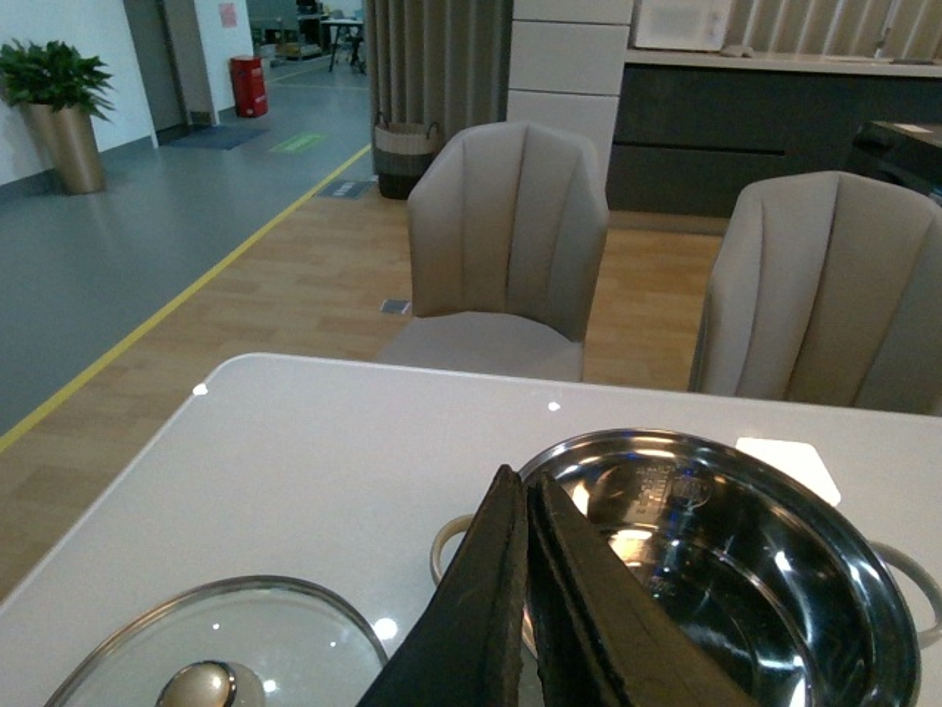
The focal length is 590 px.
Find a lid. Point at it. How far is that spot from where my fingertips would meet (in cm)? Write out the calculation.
Where the fingertips would meet: at (521, 486), depth ≈ 10.2 cm
Lid: at (283, 639), depth ≈ 44.6 cm
Ahead = object depth − fingertip depth = 44.6 − 10.2 = 34.4 cm
Right of the fingertips ≈ -15.2 cm
Down from the fingertips ≈ 19.0 cm
Distance = √(ahead² + right² + down²) = √(34.4² + (-15.2)² + 19.0²) = 42.1 cm
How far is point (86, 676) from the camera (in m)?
0.420
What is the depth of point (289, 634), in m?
0.451
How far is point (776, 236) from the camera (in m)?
1.051
